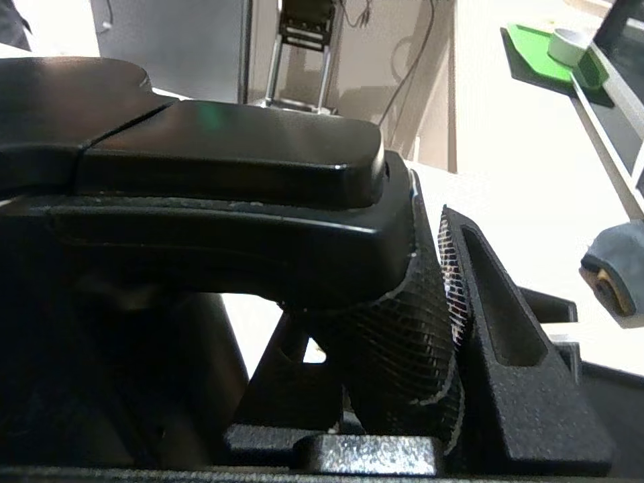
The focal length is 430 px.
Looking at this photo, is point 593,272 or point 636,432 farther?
point 593,272

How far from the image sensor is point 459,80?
75.1cm

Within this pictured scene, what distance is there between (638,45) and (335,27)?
73.9 centimetres

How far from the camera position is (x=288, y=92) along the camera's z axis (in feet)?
4.854

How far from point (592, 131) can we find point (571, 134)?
0.180 feet

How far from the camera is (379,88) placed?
146.7cm

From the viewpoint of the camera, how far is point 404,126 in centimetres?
144.0

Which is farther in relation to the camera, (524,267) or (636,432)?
(524,267)

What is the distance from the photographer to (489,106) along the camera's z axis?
2.297 feet

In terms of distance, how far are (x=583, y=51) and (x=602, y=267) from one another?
1.837 feet

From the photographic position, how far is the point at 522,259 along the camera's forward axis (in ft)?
1.531

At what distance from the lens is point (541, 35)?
37.04 inches

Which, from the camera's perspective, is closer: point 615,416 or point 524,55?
point 615,416

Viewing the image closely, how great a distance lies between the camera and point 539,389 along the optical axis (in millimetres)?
68

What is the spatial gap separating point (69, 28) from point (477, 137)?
51.6cm

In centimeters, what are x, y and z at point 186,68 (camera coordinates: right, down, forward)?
(-46.2, -59.2, 153.1)

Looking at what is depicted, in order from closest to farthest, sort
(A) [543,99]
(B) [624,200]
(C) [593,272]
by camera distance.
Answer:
(C) [593,272] → (B) [624,200] → (A) [543,99]

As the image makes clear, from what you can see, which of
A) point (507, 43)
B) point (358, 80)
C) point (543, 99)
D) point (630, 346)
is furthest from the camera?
point (358, 80)

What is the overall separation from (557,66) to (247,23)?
39.15 inches

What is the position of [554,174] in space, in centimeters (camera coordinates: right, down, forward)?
(33.4, -9.7, 59.4)

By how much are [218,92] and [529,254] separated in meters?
1.373

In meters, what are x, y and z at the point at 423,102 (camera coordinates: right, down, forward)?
(0.308, -0.420, 1.291)

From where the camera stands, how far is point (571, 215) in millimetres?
536
